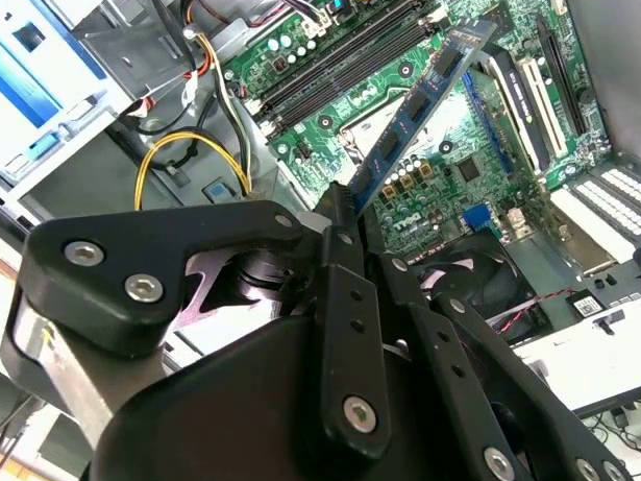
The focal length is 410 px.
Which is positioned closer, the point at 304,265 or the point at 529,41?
the point at 304,265

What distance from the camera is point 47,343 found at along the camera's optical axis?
0.242 ft

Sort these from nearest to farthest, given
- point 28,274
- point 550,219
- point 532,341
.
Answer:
point 28,274
point 532,341
point 550,219

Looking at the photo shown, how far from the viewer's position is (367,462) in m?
0.062

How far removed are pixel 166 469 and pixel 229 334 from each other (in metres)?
0.224

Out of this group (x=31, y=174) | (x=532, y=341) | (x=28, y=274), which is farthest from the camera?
(x=532, y=341)

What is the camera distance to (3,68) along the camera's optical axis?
0.585 feet

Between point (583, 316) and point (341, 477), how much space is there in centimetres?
24.6

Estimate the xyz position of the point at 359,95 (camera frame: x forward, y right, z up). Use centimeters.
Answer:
(32.8, 3.1, 11.5)

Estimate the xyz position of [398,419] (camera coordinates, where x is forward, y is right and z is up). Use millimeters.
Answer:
(78, 15, -34)

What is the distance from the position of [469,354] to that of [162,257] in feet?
0.268

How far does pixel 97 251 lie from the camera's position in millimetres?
75

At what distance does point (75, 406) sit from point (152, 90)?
177mm

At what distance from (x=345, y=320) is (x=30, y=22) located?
7.21 inches

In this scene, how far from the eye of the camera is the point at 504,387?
0.334ft

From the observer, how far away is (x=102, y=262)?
74mm

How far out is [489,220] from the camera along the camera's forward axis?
37.8 centimetres

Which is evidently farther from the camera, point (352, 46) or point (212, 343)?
point (352, 46)

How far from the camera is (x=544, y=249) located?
0.327m

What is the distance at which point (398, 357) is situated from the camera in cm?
9.5

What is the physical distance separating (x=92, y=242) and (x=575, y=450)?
0.344 feet

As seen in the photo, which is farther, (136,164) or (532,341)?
(136,164)

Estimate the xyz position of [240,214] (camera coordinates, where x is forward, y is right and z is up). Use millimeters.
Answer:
(109, -21, 7)
